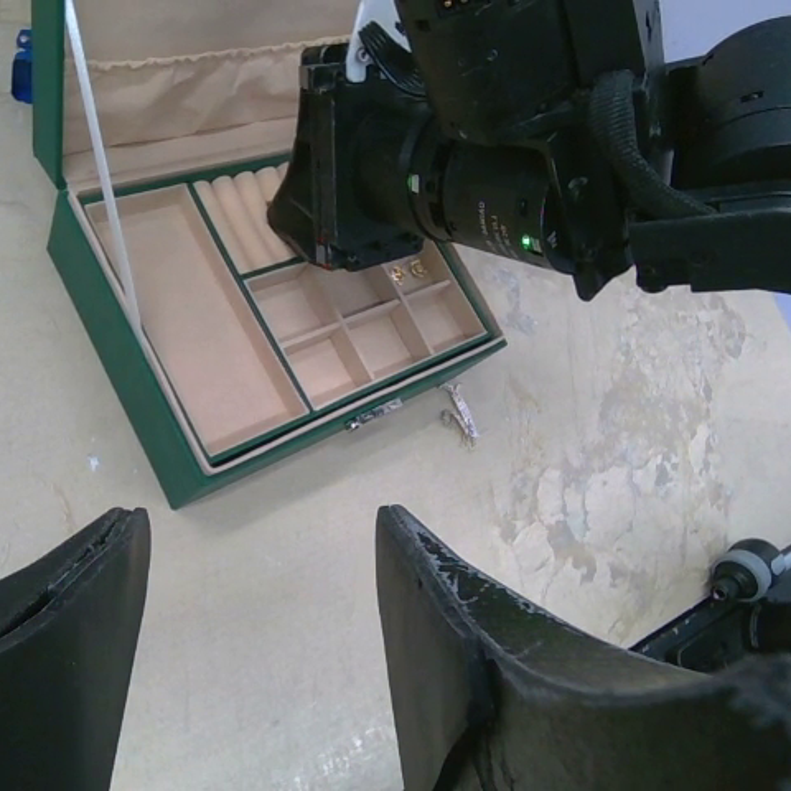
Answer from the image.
Q: Need depth of the green jewelry box at <284, 350> from the camera. In m, please. Reply in plain English.
A: The depth is 0.385 m.
